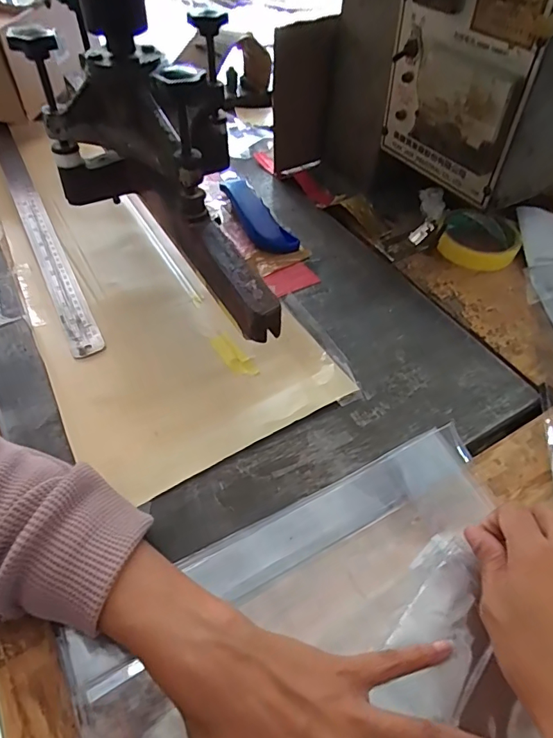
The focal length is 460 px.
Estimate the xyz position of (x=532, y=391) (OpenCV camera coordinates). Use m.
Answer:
(0.220, 0.020, 0.393)

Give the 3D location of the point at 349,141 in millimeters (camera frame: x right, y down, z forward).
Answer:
(91, -282, 566)

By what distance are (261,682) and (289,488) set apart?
0.418 ft

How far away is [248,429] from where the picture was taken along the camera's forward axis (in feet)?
1.150

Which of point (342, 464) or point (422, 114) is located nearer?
point (342, 464)

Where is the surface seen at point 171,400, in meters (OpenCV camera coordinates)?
(-0.084, 0.025, 0.366)

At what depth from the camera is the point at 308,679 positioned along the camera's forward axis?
0.744 feet

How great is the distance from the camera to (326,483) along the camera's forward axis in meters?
0.330

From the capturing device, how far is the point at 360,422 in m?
0.365

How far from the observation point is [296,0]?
3.617ft

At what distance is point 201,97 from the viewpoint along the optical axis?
402 millimetres

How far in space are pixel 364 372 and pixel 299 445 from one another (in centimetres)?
9.7

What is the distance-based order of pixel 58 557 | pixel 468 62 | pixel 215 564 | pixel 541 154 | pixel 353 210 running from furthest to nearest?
pixel 353 210 → pixel 541 154 → pixel 468 62 → pixel 215 564 → pixel 58 557

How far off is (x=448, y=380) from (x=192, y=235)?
9.82 inches

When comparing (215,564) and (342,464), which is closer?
(215,564)

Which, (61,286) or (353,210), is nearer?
(61,286)

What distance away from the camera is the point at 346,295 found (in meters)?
0.463

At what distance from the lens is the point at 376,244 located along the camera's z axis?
51.7 cm

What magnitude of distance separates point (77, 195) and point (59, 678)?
1.251 feet

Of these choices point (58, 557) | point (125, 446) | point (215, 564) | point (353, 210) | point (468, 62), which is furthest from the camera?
point (353, 210)

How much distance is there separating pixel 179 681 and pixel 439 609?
157mm

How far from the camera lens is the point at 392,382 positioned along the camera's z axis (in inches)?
15.47

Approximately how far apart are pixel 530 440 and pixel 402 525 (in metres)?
0.135
